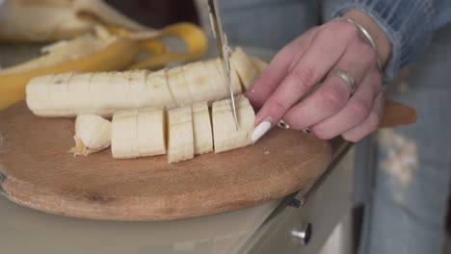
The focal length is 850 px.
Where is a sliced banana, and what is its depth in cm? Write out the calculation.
Location: (140, 88)
Edges: (28, 101), (257, 74)
Apparent size = sqrt((257 - 28)^2 + (101 - 74)^2) = 231 px
Real size ≈ 15.5 cm
Depth = focal length * real size / apparent size = 850 * 15.5 / 231 = 57.0 cm
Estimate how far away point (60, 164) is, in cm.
52.0
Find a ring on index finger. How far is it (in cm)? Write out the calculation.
Location: (345, 79)
Edges: (334, 69), (356, 88)
Apparent size = sqrt((356 - 334)^2 + (88 - 69)^2) = 29 px
Real size ≈ 1.8 cm
Depth = focal length * real size / apparent size = 850 * 1.8 / 29 = 52.8 cm
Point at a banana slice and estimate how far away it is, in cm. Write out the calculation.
Location: (228, 124)
Edges: (225, 150), (239, 95)
Apparent size = sqrt((239 - 225)^2 + (150 - 95)^2) = 57 px
Real size ≈ 3.5 cm
Depth = focal length * real size / apparent size = 850 * 3.5 / 57 = 52.2 cm
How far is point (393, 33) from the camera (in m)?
0.59
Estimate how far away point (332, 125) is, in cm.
53.5
